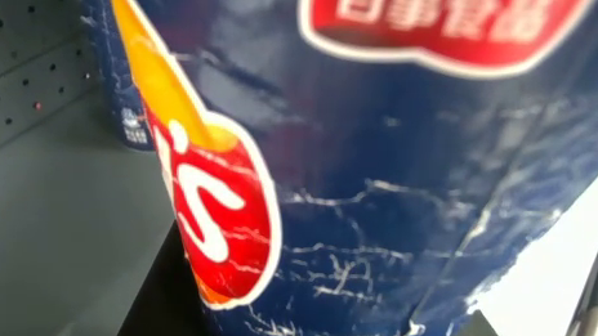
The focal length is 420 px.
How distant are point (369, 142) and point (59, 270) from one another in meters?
0.290

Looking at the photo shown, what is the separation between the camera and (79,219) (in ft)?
0.959

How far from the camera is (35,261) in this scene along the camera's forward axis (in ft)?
0.874

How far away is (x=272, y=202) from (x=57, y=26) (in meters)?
0.333

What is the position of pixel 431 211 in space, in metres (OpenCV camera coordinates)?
(0.013, 0.004, 0.045)

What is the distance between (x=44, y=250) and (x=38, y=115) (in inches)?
4.71

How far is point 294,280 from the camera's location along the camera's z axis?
2.04 inches

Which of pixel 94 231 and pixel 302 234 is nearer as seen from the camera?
pixel 302 234

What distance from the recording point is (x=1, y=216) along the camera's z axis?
0.916 ft

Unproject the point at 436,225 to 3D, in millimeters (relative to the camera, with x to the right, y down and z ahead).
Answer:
(14, 6, 46)

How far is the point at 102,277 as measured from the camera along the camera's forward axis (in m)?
0.271

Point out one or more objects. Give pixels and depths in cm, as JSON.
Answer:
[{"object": "can", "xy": [383, 186], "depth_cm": 4.3}]

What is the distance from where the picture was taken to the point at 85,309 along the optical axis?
10.09 inches

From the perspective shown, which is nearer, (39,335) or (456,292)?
(456,292)

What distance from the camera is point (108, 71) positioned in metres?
0.270

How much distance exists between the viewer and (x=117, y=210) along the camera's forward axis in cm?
30.4

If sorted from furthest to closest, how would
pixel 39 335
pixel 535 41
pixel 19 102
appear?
1. pixel 19 102
2. pixel 39 335
3. pixel 535 41

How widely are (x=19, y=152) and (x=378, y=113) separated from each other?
35.6 cm
